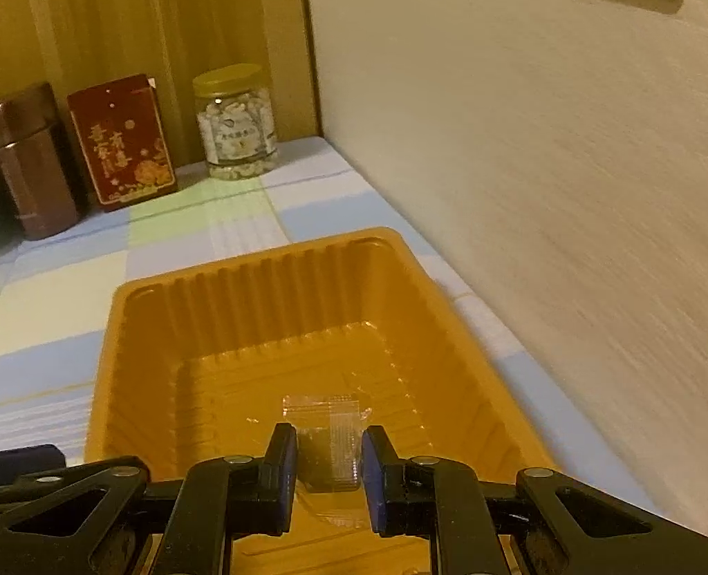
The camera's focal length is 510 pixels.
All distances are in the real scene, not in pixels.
measured distance the spot at (368, 339) to the spot at (303, 417) ... 9.8 inches
depth of the spot at (258, 25) ... 25.8 inches
range to the spot at (303, 417) ... 5.3 inches
the spot at (334, 114) z-depth ... 27.2 inches
the spot at (368, 339) distance from lens ... 15.1 inches
the spot at (32, 525) or the spot at (511, 46) in front ... the spot at (32, 525)
